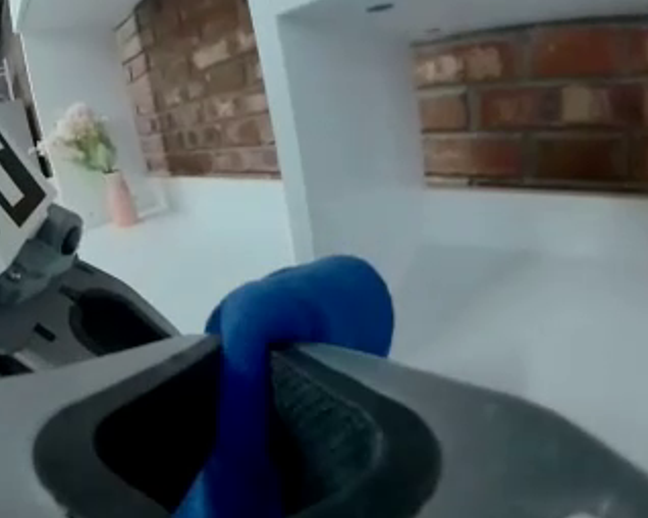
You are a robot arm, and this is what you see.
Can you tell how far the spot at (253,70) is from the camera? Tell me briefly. About 0.476 meters.
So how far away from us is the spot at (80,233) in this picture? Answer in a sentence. It's 0.135 meters away.
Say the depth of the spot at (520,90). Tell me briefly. Looks like 0.315 meters.
